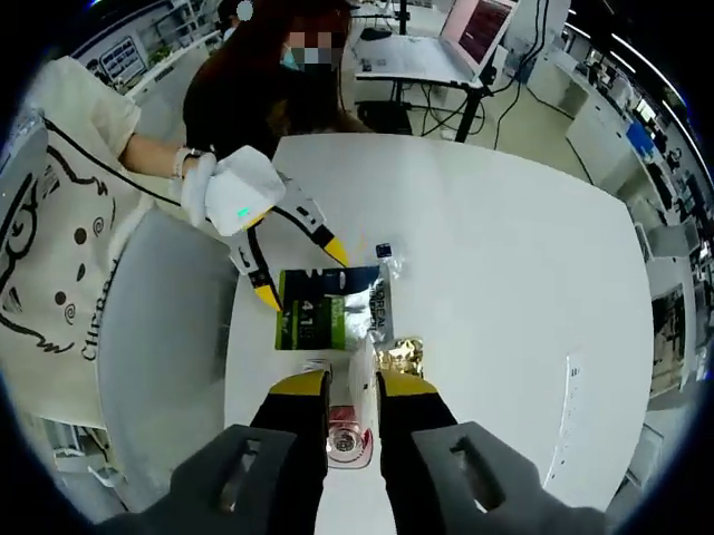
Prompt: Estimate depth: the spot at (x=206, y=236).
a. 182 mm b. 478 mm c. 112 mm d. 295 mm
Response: d.

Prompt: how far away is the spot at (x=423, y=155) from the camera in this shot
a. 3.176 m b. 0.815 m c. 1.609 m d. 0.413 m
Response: d.

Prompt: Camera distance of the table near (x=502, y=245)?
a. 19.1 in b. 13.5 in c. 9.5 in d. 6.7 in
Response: b.

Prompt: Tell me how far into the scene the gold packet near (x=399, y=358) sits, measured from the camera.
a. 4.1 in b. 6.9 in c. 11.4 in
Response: c.

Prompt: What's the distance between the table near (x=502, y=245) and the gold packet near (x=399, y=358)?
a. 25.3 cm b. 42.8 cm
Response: a.

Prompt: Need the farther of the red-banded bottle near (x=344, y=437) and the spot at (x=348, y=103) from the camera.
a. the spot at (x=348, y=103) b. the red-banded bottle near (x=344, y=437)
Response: a.

